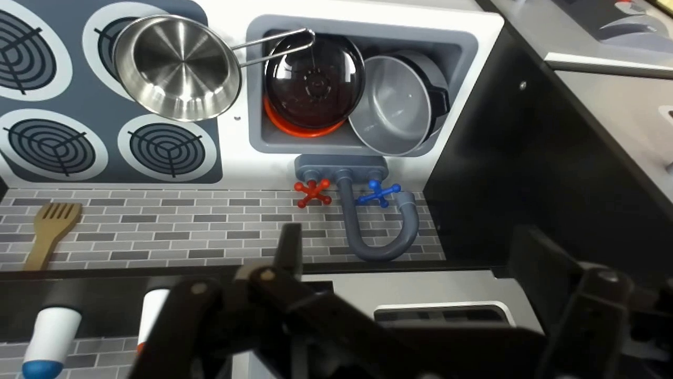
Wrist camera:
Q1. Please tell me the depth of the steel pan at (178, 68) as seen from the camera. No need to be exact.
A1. 0.40 meters.

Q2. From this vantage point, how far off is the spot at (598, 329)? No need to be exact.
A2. 0.09 meters.

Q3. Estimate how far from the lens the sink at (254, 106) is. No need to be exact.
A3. 0.45 meters.

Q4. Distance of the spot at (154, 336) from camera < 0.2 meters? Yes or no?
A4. Yes.

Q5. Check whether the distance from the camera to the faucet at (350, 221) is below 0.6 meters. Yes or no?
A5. Yes.

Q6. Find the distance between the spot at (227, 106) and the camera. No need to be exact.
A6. 0.42 meters.

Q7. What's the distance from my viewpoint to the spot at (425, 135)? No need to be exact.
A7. 0.45 meters.

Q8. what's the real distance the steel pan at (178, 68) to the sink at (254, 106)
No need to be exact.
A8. 0.09 meters.

